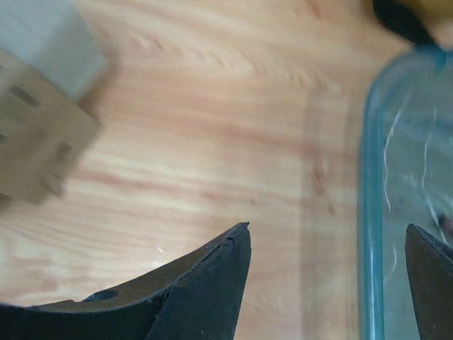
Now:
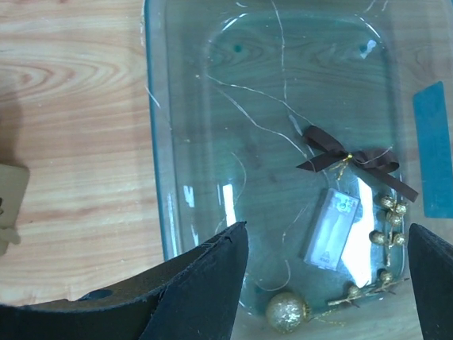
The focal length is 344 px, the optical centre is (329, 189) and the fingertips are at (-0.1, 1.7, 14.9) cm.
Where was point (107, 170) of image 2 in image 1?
[178, 152]
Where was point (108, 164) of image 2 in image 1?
[181, 147]
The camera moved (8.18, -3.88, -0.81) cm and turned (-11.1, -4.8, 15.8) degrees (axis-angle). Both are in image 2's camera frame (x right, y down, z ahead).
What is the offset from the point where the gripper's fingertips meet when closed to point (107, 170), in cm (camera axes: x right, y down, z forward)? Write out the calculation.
In image 1: (178, 152)
Lens distortion: small
With the camera's turn undone = (178, 152) rotated by (11.1, 4.8, -15.8) degrees = (194, 125)
Shift in x = 194 - 107 = 87 px
Pixels from centre = 194 - 329 = -135 px
Depth = (focal length * move right - pixels from centre * move ahead) / shift = (344 * 8.18 - (-135) * (-0.81)) / 87 = (2813.92 - 109.35) / 87 = 2704.57 / 87 = 31.1 cm
Right of the camera ~ -20.4 cm
Down from the camera ~ -1.7 cm
From the fingertips = (right, down, depth) - fingertips = (-20.4, -1.7, 31.1) - (-0.1, 1.7, 14.9) = (-20.3, -3.4, 16.2) cm
Between the fingers? no
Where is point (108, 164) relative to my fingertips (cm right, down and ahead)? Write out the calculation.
In image 1: (181, 147)
Lens distortion: small
With the camera's turn undone = (181, 147) rotated by (11.1, 4.8, -15.8) degrees = (195, 119)
Shift in x = 195 - 108 = 87 px
Pixels from centre = 195 - 329 = -134 px
Depth = (focal length * move right - pixels from centre * move ahead) / shift = (344 * 8.18 - (-134) * (-0.81)) / 87 = (2813.92 - 108.54) / 87 = 2705.38 / 87 = 31.1 cm
Right of the camera ~ -20.3 cm
Down from the camera ~ -2.2 cm
From the fingertips = (right, down, depth) - fingertips = (-20.3, -2.2, 31.1) - (-0.1, 1.7, 14.9) = (-20.2, -3.9, 16.2) cm
Between the fingers? no
